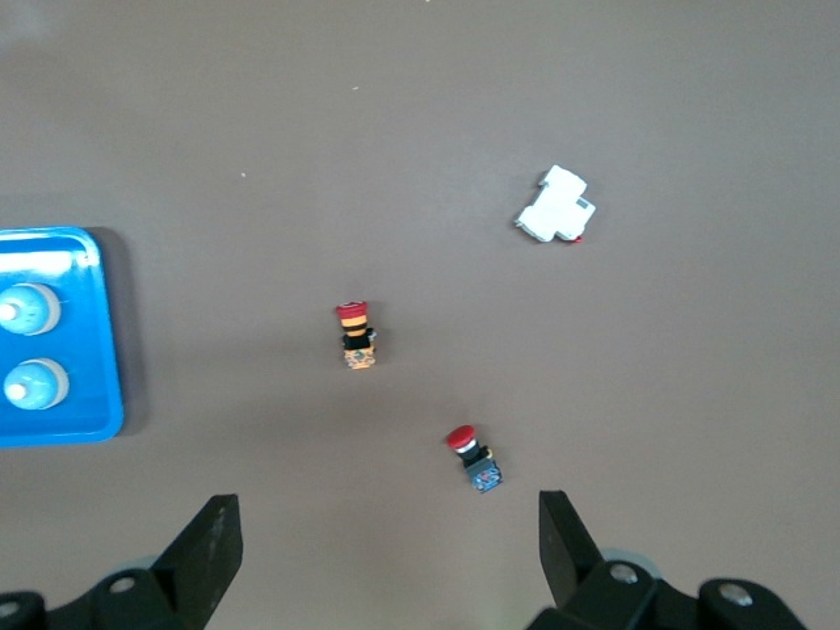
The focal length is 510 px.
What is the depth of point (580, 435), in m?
0.639
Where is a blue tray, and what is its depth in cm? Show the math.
Location: (59, 259)
Edge pixels: (61, 227), (61, 442)
Size in the image = 442 − 227 = 215 px
Actual size ≈ 26.1 cm
Distance = focal length × actual size / size in the image = 510 × 26.1 / 215 = 61.9 cm
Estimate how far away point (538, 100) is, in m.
0.587
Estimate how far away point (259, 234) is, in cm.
61.3
